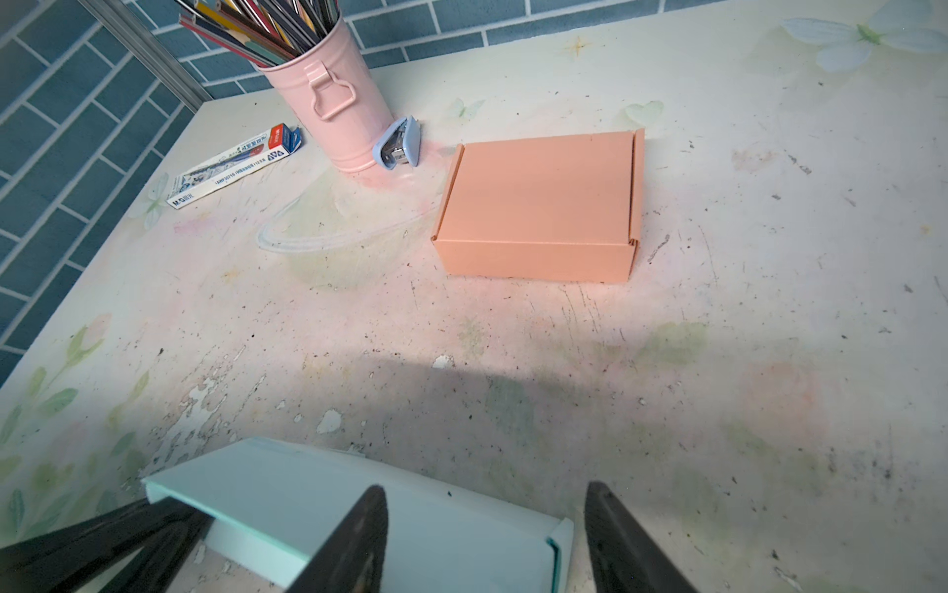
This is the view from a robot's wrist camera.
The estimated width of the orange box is 15.3 centimetres.
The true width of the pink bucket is 8.5 centimetres.
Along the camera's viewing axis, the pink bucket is 31.7 centimetres out.
